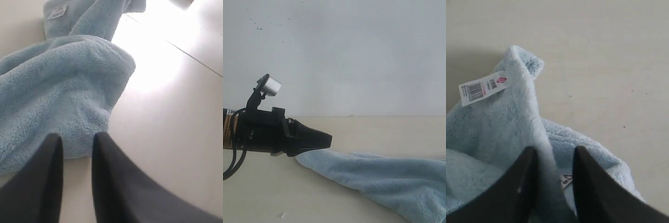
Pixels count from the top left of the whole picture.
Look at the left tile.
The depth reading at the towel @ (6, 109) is 30 cm.
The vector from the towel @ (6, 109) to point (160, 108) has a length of 31 cm.
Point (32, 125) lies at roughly 31 cm from the camera.
